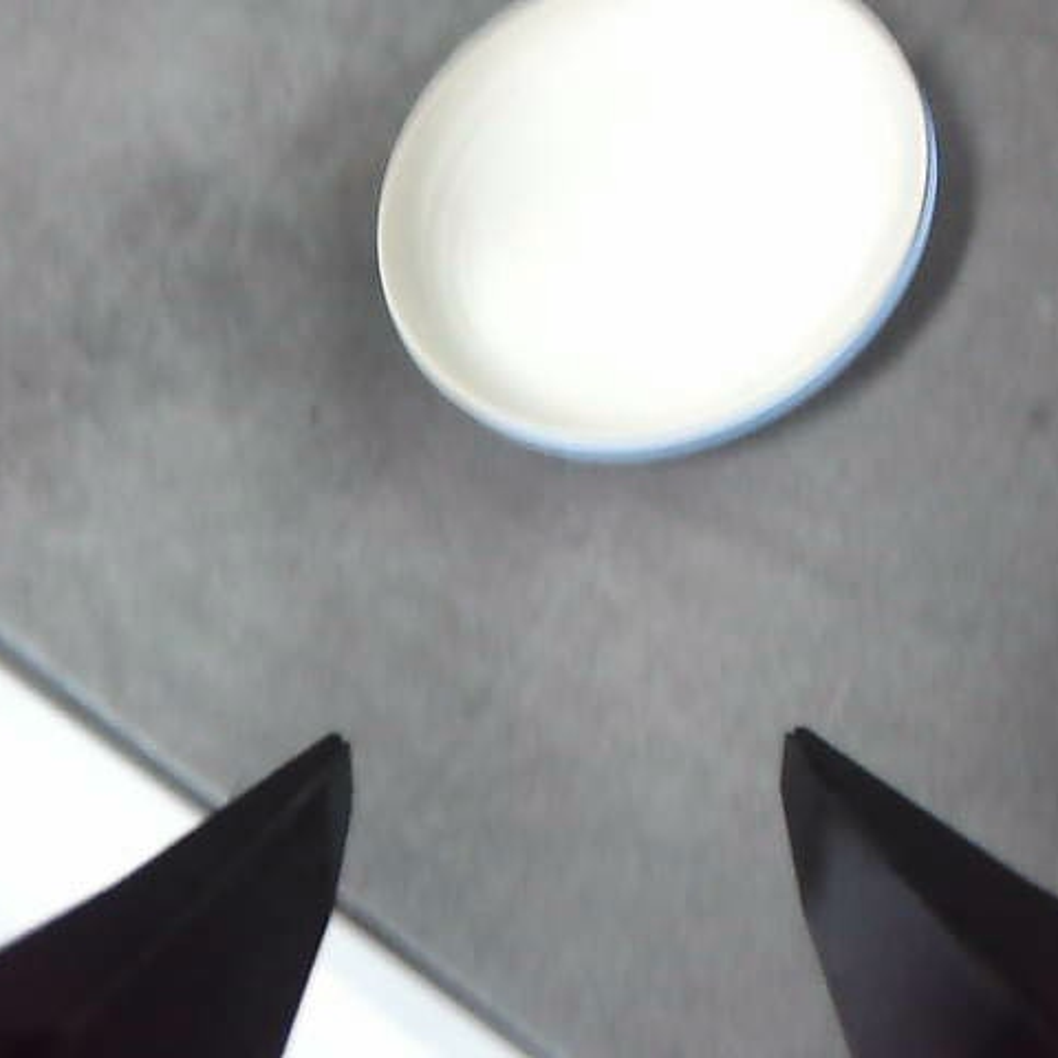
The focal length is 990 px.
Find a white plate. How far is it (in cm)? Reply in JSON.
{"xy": [655, 208], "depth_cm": 38.6}
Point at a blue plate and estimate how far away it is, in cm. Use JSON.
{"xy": [893, 300], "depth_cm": 32.3}
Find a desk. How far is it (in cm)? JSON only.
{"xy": [569, 638], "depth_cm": 35.3}
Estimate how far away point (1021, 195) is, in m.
0.344
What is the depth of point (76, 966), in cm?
7.4
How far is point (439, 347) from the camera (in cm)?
38.2
